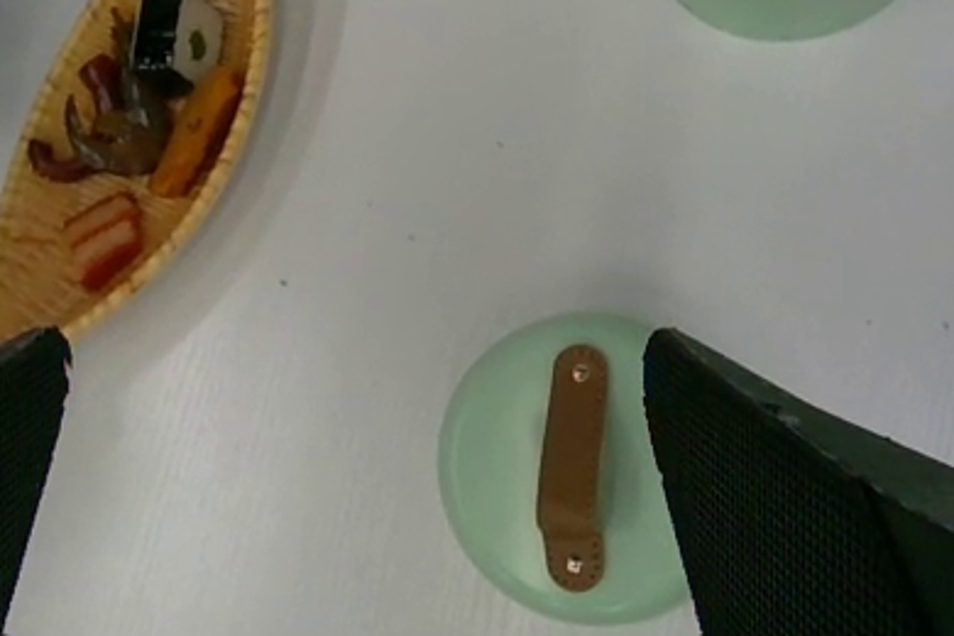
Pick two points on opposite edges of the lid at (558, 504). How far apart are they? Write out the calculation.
True span ≈ 10.1 cm
Edge pixels: (533, 326), (575, 619)
Span in the image = √((575 − 533)² + (619 − 326)²) = 296 px
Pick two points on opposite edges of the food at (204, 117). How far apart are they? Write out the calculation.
True span ≈ 6.0 cm
Edge pixels: (172, 196), (225, 70)
Span in the image = √((225 − 172)² + (196 − 70)²) = 137 px
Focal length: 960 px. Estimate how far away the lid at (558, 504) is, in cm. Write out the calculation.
Depth = focal length × true span ÷ span in the image = 960 × 10.1 ÷ 296 = 32.8 cm
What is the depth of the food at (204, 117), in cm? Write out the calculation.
Depth = focal length × true span ÷ span in the image = 960 × 6.0 ÷ 137 = 42.0 cm
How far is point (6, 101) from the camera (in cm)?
48.2
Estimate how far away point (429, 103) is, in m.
0.406
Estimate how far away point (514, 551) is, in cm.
33.3
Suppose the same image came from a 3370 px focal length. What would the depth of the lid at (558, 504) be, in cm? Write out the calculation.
Depth = focal length × true span ÷ span in the image = 3370 × 10.1 ÷ 296 = 115.0 cm
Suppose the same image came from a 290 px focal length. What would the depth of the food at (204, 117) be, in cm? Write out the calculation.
Depth = focal length × true span ÷ span in the image = 290 × 6.0 ÷ 137 = 12.7 cm
